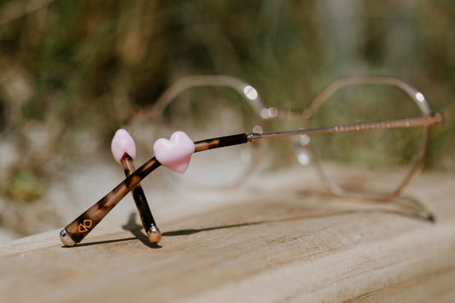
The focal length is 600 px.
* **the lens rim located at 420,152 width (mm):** 46
